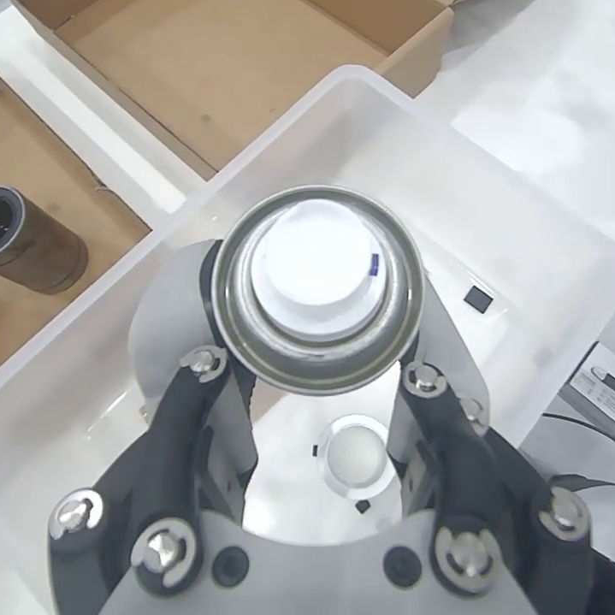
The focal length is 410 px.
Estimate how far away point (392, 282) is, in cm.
9.5
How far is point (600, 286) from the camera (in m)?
0.208
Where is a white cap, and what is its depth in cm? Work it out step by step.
Location: (318, 269)
Endpoints: (272, 225), (367, 320)
Size in the image = √((367 − 272)² + (320 − 225)²) = 134 px
Physical size ≈ 2.9 cm
Depth = focal length × physical size ÷ size in the image = 410 × 2.9 ÷ 134 = 8.9 cm
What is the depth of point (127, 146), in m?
0.343
